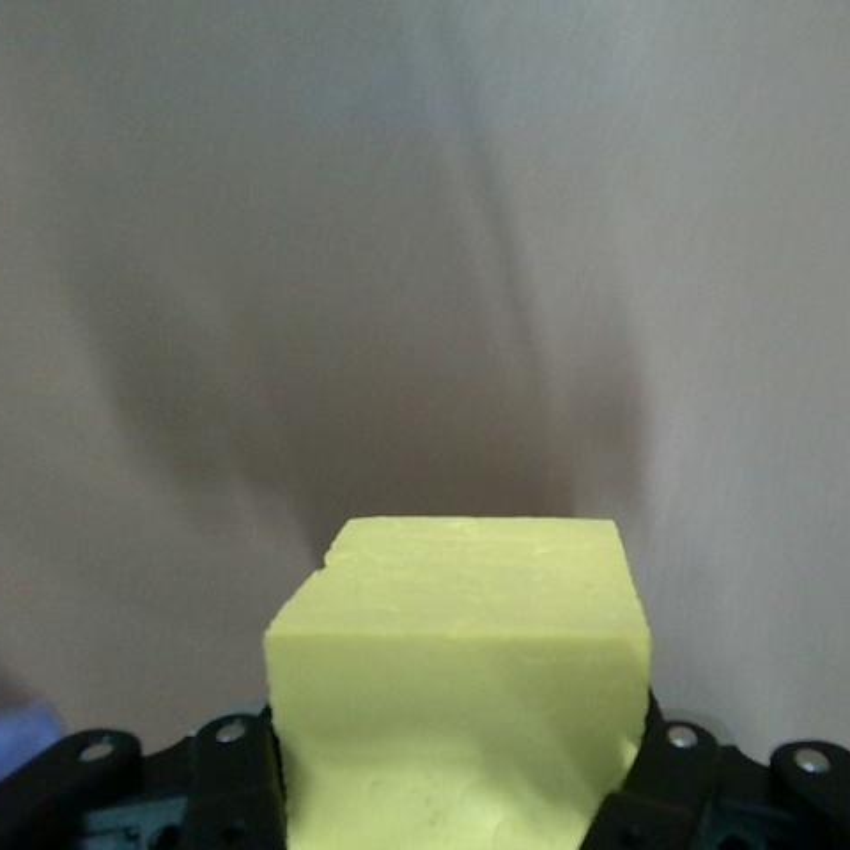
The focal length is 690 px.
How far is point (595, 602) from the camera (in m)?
0.116
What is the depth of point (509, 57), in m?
0.170
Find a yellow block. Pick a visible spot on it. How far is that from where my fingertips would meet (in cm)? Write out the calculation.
Where the fingertips would meet: pixel (476, 692), depth ≈ 16.4 cm
Yellow block: pixel (461, 664), depth ≈ 10.7 cm
Ahead = object depth - fingertip depth = 10.7 - 16.4 = -5.7 cm
Right of the fingertips ≈ 0.1 cm
Down from the fingertips ≈ -2.6 cm
Total distance = sqrt(ahead^2 + right^2 + down^2) = sqrt((-5.7)^2 + 0.1^2 + (-2.6)^2) = 6.3 cm
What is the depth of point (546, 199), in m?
0.177
